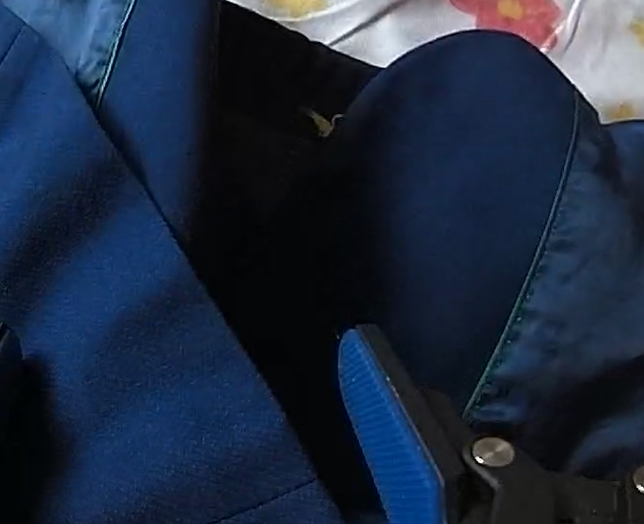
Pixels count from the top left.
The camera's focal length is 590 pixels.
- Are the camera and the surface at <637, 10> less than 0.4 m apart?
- yes
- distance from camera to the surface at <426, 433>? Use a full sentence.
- Seen from the camera, the surface at <426, 433> lies at a depth of 0.086 m.
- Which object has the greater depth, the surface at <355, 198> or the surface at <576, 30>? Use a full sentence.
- Given the surface at <355, 198> and the surface at <576, 30>, the farther one from the lens is the surface at <576, 30>.
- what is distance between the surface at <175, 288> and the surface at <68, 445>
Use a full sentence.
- The direct distance between the surface at <175, 288> and the surface at <68, 445> works out to 0.037 m.
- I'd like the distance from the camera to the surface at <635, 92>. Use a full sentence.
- The camera depth at the surface at <635, 92> is 0.218 m.
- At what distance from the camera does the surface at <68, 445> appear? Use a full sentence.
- From the lens, the surface at <68, 445> is about 0.096 m away.
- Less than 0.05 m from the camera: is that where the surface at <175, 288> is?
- no
